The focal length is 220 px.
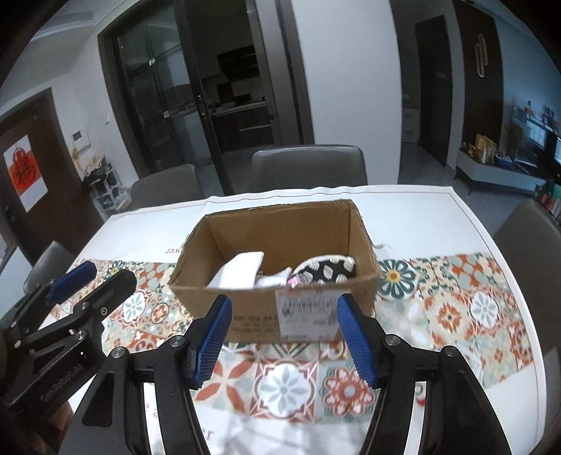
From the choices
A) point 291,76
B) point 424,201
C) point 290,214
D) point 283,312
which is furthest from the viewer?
point 291,76

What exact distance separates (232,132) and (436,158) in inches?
120.23

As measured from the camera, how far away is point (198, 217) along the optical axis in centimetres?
60.9

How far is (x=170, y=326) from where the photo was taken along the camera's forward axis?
1.125 feet

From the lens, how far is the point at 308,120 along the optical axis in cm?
118.0

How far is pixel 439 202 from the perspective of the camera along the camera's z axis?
19.05 inches

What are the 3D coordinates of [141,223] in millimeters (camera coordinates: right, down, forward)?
(-521, -67, 670)

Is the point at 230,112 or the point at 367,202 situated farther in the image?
the point at 230,112

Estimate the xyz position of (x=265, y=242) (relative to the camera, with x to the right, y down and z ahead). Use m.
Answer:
(-0.030, 0.001, 0.345)

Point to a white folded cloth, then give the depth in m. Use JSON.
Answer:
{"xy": [241, 269], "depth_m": 0.292}

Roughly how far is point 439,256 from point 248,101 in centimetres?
355.7

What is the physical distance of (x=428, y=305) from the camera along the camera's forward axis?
292 millimetres

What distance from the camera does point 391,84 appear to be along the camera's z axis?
91.2 centimetres

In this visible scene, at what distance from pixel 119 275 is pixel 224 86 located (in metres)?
3.807

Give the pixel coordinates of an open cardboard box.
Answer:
(276, 279)

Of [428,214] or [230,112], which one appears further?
[230,112]

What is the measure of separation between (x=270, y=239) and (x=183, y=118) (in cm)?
153.8

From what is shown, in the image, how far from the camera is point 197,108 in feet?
4.052

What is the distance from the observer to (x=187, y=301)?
0.752 ft
